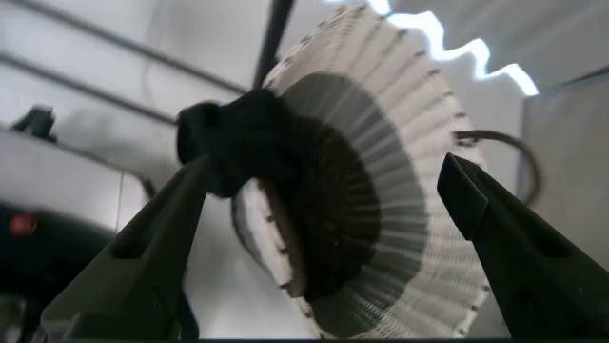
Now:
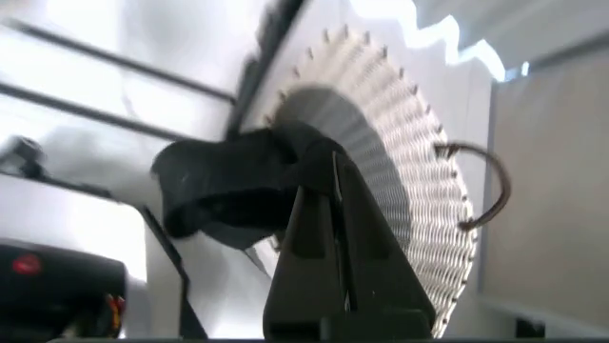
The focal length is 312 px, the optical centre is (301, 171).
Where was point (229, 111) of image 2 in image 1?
hidden
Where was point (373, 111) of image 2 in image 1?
[389, 102]
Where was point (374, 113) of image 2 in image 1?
[390, 104]
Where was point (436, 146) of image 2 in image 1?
[458, 134]
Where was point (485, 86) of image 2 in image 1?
[515, 102]
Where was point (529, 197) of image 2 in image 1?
[564, 220]
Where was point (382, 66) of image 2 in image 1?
[398, 47]
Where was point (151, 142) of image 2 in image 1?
[166, 130]
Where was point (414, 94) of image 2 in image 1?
[432, 76]
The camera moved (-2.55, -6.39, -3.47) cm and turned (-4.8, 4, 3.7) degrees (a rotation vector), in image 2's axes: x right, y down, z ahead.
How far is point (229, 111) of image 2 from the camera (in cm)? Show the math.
Match in image 1: hidden, so can't triangulate
Depth by eye ≈ 80.6 cm
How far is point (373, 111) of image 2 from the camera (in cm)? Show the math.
Match in image 1: (389, 102)
Lens distortion: small
Corrected for the turn = (389, 102) rotated by (4.8, -4, -3.7) degrees = (362, 70)
Shift in y = 70 − 111 = -41 px
Pixels from centre = 70 − 171 = -101 px
Depth = (focal length × move down − pixels from centre × move ahead) ÷ shift = (312 × (-6.39) − (-101) × (-3.47)) ÷ (-41) = (-1993.68 − 350.47) ÷ (-41) = -2344.15 ÷ (-41) = 57.2 cm
